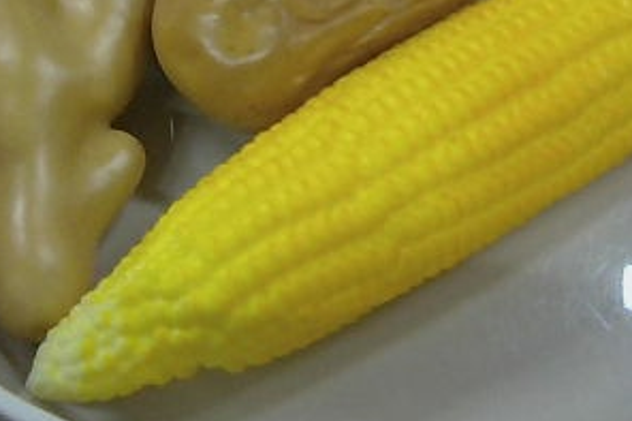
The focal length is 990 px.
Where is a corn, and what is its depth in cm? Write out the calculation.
Pixel: (490, 116)
Opposite edges: (370, 64), (480, 249)
Apparent size = √((480 − 370)² + (249 − 64)²) = 215 px
Physical size ≈ 4.3 cm
Depth = focal length × physical size / apparent size = 990 × 4.3 / 215 = 19.8 cm
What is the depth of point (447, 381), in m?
0.207
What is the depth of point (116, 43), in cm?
20.9
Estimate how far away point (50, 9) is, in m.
0.209
